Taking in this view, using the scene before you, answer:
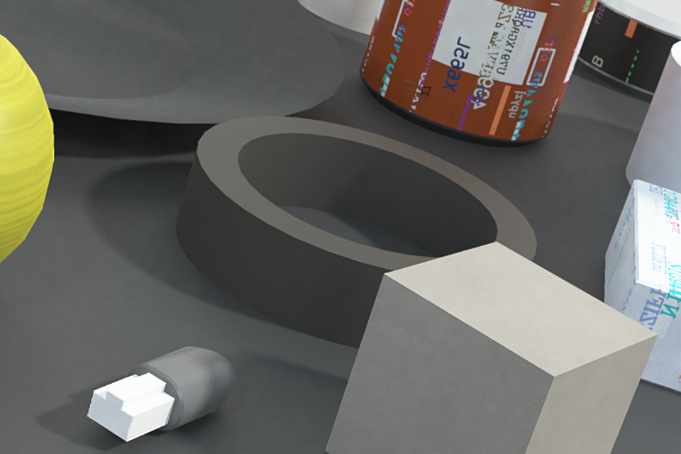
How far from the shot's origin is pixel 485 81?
2.135ft

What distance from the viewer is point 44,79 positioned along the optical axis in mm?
588

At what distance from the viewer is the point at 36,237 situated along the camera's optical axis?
0.494 meters

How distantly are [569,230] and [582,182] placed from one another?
0.168ft

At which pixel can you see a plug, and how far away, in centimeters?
(164,393), 41.7 centimeters

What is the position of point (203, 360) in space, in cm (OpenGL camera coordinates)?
(-3.1, -3.1, -42.9)

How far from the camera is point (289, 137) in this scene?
0.550m

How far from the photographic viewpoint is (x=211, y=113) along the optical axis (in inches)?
22.39

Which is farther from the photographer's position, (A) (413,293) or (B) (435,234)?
(B) (435,234)

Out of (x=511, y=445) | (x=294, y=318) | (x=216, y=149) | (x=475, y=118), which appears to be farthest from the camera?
(x=475, y=118)

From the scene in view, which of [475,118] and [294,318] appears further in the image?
[475,118]

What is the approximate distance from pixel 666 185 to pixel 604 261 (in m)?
0.068

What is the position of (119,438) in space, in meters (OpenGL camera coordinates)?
(-0.049, -0.047, -0.414)

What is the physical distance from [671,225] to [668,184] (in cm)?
9.5

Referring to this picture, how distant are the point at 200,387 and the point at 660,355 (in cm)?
15.5

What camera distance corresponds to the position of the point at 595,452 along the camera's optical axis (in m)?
0.436

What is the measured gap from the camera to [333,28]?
2.432 feet

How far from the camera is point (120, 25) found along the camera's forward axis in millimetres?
657
